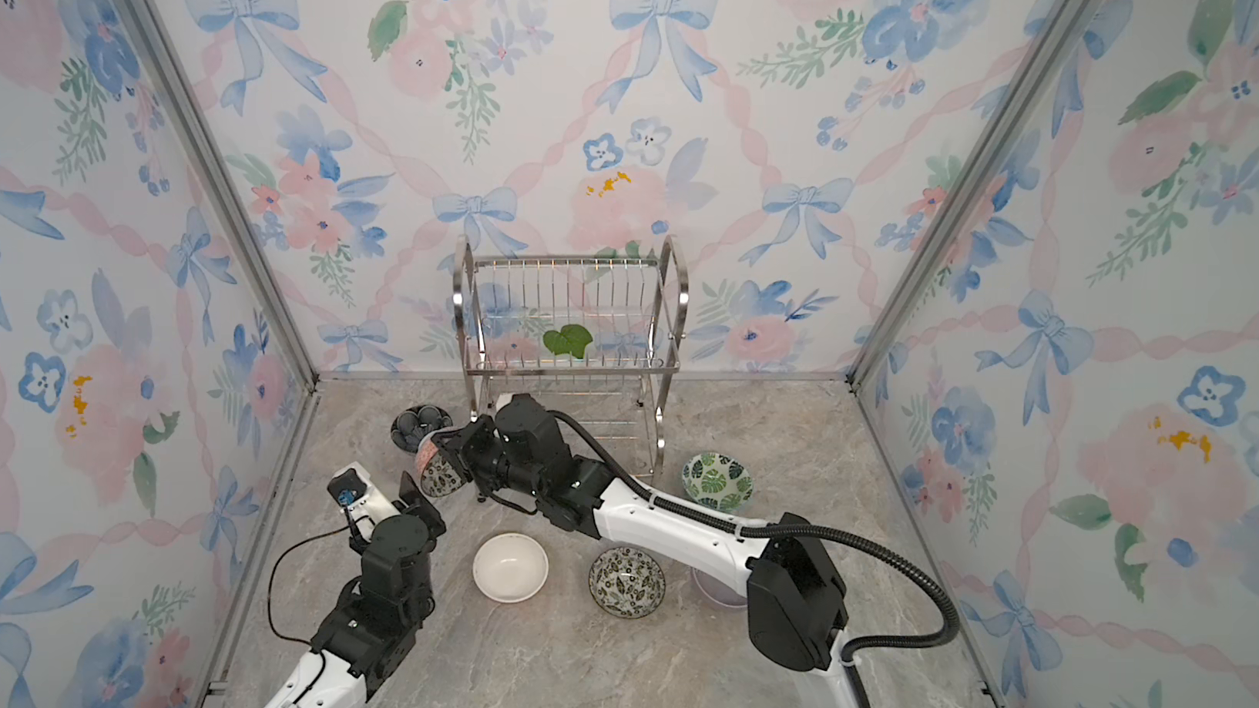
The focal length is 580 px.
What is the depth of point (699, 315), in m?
1.16
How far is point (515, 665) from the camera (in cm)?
85.4
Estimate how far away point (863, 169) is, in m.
0.93
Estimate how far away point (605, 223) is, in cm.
100.2
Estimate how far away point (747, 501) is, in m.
0.98
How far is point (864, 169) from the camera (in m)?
0.93
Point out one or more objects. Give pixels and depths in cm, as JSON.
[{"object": "orange bowl white inside", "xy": [511, 567], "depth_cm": 93.1}, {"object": "green leaf rack ornament", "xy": [572, 337], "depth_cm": 90.3}, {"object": "dark blue petal bowl", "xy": [417, 419], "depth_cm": 110.8}]
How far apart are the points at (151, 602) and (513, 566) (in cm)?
50.2
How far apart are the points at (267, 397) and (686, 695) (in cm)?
91.3
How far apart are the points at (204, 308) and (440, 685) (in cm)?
69.1
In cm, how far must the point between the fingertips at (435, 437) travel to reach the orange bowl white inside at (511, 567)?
26.2
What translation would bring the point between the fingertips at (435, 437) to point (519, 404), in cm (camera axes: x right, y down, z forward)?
12.6, -3.9, -14.7
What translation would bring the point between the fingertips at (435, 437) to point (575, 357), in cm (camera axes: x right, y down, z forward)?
19.9, -12.1, 6.7
